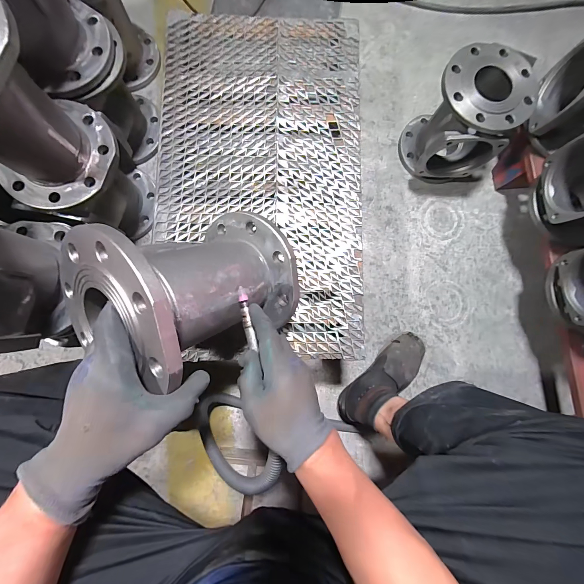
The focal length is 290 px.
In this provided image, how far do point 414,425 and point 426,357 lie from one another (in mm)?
329

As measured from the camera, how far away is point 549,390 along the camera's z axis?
790 millimetres

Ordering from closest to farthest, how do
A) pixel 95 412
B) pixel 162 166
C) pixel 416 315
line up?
1. pixel 95 412
2. pixel 162 166
3. pixel 416 315

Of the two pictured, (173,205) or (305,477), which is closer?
(305,477)

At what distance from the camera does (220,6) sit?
0.797 m

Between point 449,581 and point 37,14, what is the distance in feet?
2.736

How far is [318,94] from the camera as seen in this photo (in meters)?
0.574

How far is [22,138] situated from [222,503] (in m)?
0.777

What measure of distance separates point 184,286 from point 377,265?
0.568 m

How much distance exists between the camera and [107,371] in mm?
242

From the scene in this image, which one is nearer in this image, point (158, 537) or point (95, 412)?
point (95, 412)

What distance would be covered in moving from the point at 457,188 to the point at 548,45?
19.64 inches

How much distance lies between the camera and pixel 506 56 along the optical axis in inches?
22.74

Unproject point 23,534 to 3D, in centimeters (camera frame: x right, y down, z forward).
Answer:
(-19.8, 17.9, 21.1)

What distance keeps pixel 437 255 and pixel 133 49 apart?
93.7 cm

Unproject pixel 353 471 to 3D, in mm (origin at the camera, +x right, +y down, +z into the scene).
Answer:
(64, 186, 297)

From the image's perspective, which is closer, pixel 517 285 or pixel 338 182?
pixel 338 182

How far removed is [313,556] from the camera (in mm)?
331

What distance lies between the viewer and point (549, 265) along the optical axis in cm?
65.9

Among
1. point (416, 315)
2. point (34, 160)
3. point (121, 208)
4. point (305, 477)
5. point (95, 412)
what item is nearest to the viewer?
point (95, 412)

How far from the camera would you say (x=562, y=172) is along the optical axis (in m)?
0.587

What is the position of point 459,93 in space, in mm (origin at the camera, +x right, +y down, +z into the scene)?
(332, -393, 567)

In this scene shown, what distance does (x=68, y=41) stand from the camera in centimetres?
46.8
